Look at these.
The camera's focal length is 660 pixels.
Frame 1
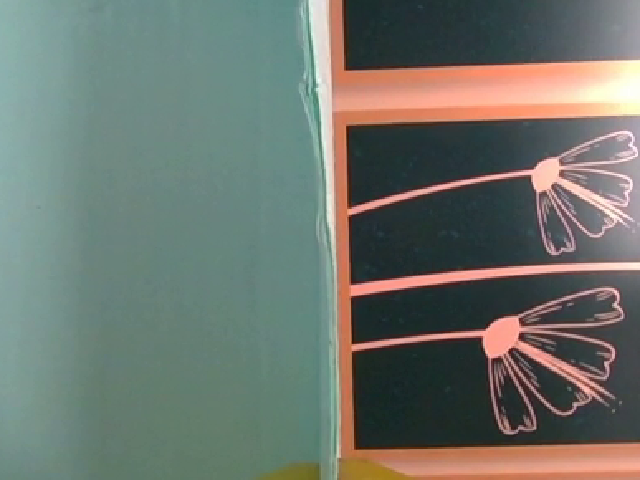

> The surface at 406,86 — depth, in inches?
20.8 inches
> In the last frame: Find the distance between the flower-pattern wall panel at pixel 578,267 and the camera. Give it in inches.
22.4 inches
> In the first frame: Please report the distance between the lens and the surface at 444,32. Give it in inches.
20.3 inches
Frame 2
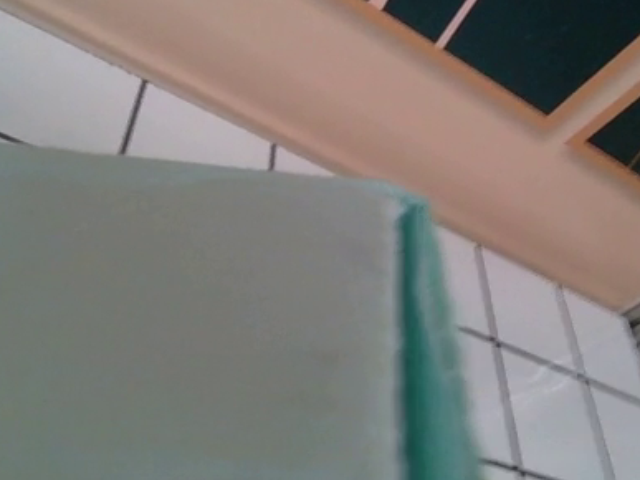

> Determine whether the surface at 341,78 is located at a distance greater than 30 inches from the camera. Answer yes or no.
No
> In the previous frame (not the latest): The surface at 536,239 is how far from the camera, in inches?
22.2 inches
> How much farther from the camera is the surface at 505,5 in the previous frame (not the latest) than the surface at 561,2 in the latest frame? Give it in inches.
3.0 inches
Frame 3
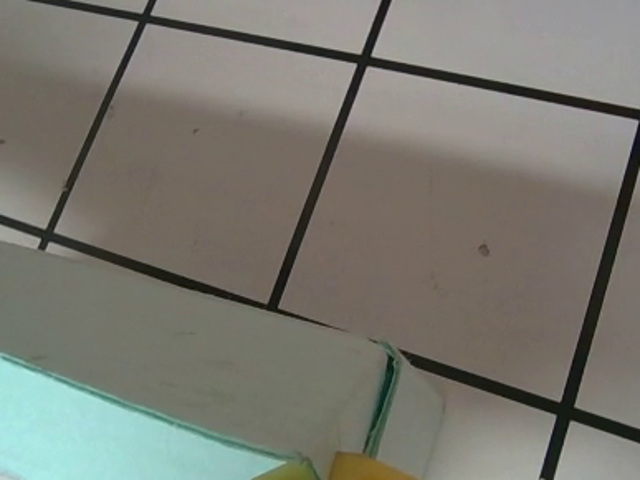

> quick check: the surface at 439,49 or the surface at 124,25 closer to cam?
The surface at 439,49
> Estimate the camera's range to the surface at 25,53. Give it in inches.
11.3 inches
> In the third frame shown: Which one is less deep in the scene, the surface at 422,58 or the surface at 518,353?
The surface at 518,353
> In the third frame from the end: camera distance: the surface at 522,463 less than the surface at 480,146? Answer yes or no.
No
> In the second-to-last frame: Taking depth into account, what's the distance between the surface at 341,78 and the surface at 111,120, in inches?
6.6 inches
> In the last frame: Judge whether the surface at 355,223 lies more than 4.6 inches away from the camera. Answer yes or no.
Yes
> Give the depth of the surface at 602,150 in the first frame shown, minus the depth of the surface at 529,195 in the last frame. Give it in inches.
12.7 inches
